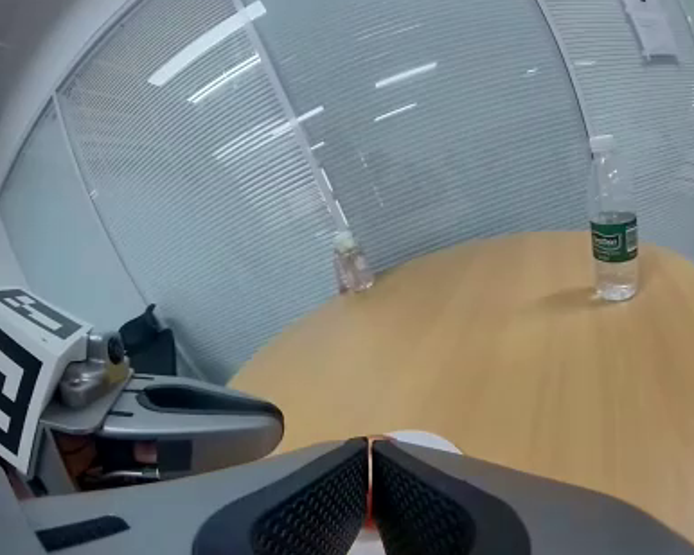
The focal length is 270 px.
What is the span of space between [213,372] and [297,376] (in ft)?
3.338

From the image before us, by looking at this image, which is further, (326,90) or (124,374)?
(326,90)

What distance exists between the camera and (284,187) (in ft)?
3.254

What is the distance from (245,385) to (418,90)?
1.053 meters

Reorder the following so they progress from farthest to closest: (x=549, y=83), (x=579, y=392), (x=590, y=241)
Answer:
(x=549, y=83), (x=590, y=241), (x=579, y=392)

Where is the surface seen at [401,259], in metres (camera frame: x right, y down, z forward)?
(0.208, -0.070, 1.021)

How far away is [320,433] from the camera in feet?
1.079

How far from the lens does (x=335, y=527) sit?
0.068m

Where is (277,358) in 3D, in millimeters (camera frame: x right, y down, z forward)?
(-170, 194, 635)

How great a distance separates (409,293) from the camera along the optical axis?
2.117 feet

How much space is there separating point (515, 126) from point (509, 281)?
0.736 meters

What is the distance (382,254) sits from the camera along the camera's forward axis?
102.4 cm

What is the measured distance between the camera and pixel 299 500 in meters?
0.060

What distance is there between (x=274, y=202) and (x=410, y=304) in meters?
0.689

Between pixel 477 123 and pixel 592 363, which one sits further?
pixel 477 123

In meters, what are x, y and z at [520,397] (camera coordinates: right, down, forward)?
(0.184, 0.126, 0.238)

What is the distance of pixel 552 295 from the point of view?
0.369 metres

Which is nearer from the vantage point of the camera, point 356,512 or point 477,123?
point 356,512

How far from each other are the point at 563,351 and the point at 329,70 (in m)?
1.064

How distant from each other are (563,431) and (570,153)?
3.726ft

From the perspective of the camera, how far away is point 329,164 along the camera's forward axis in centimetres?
95.2

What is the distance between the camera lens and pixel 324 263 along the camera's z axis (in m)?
1.060

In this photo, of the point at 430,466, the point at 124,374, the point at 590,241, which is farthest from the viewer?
the point at 590,241
